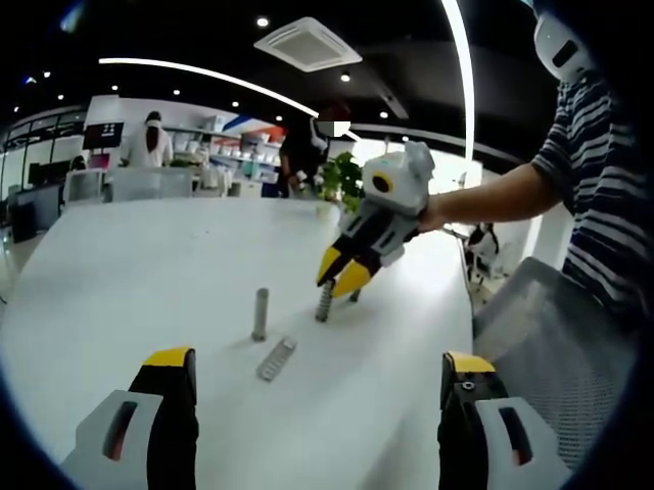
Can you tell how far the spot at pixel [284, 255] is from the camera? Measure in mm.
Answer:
453
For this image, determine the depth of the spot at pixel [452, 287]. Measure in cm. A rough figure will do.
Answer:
47
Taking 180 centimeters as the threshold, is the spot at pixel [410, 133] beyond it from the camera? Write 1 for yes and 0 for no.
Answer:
1
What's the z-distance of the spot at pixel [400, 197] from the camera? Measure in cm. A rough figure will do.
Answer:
22
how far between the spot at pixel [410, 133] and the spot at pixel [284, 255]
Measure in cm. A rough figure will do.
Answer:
510
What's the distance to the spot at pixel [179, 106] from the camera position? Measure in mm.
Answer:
3154
